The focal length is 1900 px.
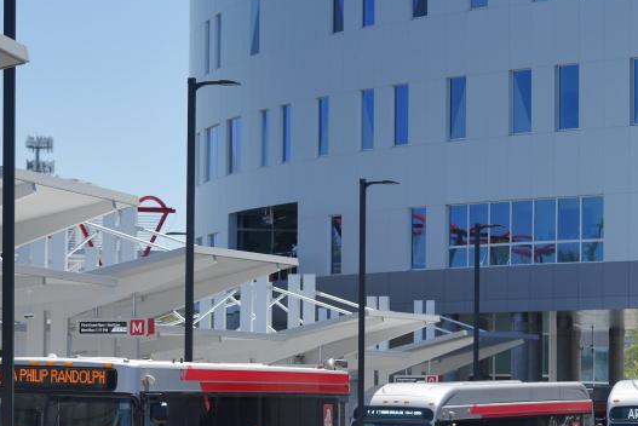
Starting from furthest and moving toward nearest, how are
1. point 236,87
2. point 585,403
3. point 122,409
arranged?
1. point 236,87
2. point 585,403
3. point 122,409

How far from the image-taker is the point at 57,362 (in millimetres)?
26014

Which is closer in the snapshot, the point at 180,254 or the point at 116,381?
the point at 116,381

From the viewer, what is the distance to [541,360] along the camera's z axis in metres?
72.0

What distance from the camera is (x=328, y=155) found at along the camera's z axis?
74.8 meters

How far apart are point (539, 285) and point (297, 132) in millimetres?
13878

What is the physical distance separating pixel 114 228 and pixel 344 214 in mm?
28793

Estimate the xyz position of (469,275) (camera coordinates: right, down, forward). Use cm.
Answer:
(547, 227, 6922)

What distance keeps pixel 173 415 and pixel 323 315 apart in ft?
147

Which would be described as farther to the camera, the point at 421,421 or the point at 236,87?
the point at 236,87

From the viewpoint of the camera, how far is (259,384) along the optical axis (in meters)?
29.6

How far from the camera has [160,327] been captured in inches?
1866

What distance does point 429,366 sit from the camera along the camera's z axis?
226 feet

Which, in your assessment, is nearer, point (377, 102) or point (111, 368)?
point (111, 368)

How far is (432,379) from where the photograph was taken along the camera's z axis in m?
57.5

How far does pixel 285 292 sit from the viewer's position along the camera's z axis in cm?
5552

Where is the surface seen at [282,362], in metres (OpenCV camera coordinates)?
(-1.18, 4.87, 61.94)

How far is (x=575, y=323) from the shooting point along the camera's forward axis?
73073 mm

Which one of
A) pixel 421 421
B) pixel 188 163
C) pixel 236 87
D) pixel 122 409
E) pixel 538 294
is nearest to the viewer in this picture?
pixel 122 409

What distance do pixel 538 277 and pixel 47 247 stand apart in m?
32.5

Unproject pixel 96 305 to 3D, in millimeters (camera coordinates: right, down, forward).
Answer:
(-4680, 1946, 39940)

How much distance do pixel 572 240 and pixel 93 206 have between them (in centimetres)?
3511

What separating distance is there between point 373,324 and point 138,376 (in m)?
29.9
